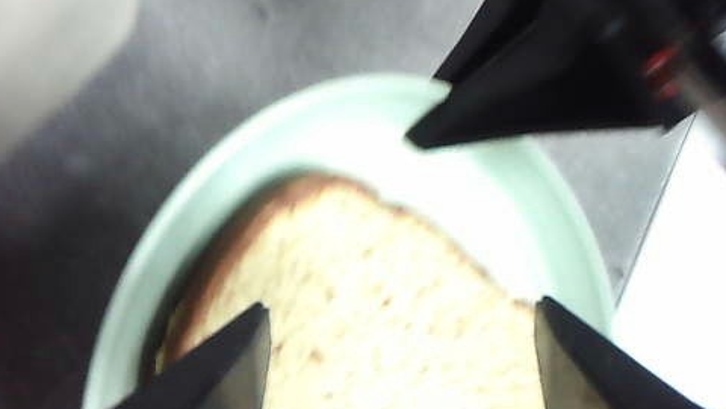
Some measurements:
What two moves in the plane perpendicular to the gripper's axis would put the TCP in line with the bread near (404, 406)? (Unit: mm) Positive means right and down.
-1, 65
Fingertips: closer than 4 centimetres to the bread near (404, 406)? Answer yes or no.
No.
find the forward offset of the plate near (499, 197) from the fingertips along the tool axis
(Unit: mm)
134
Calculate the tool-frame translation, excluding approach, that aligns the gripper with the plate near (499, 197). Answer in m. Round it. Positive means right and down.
0.04, 0.04
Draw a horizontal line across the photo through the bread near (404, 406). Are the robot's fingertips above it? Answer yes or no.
Yes.
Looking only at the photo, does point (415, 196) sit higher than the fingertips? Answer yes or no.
Yes.
